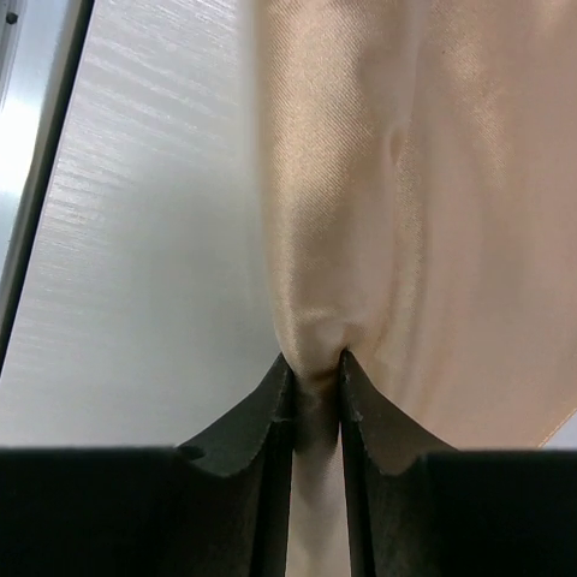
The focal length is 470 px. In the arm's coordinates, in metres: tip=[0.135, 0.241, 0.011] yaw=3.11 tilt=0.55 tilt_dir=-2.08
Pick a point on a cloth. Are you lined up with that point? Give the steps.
Cloth: pixel (485, 167)
Spot straight below the gripper: (315, 355)
Gap right in the picture ~ 0.056 m
Gap up in the picture ~ 0.056 m
Picture right, in the arm's axes = (cos(yaw), sin(yaw)) = (cos(3.11), sin(3.11)) = (-1.000, 0.032)
Picture up, in the arm's axes = (-sin(yaw), cos(yaw)) = (-0.032, -1.000)
Move = gap right * picture right + gap up * picture up = 0.056 * (-1.000, 0.032) + 0.056 * (-0.032, -1.000) = (-0.058, -0.054) m
Goal = tip + move = (0.135, 0.241) + (-0.058, -0.054) = (0.077, 0.187) m
Distance to move = sqrt((-0.058)**2 + (-0.054)**2) = 0.079 m
Lined up (within 0.02 m)? 0.079 >= 0.02, so no
